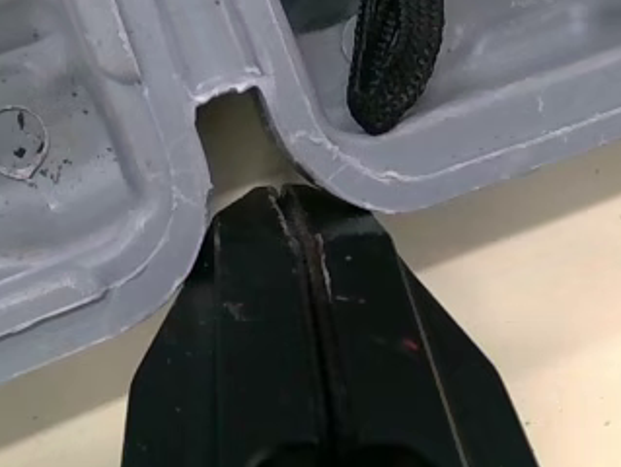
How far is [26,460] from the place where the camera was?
97 mm

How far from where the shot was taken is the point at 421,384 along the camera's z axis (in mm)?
65

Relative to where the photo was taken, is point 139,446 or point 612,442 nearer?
point 139,446

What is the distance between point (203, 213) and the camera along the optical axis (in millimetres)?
80

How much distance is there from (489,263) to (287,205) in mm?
36

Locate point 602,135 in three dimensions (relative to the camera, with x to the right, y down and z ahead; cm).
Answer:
(3.3, -1.1, 9.0)

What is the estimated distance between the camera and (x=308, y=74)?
0.083 meters

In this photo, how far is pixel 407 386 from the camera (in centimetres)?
6.5

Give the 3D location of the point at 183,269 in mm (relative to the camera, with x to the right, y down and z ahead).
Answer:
(-13, 4, 79)

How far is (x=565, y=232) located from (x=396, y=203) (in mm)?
40

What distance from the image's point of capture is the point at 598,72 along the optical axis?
0.091 meters

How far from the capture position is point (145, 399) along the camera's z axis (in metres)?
0.063

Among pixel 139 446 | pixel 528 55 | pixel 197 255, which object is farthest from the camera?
pixel 528 55

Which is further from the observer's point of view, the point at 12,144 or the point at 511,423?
the point at 12,144

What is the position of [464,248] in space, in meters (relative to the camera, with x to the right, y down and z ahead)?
(0.021, 0.002, 0.108)

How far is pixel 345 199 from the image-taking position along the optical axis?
8.3cm

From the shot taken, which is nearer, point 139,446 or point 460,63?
point 139,446

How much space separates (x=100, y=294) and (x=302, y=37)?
1.57 inches

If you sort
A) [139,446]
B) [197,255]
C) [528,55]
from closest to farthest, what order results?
[139,446] → [197,255] → [528,55]

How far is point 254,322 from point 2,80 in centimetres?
4.7

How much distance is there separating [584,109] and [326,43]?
31mm

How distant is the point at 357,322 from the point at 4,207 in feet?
0.156

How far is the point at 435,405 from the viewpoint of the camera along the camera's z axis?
0.210ft
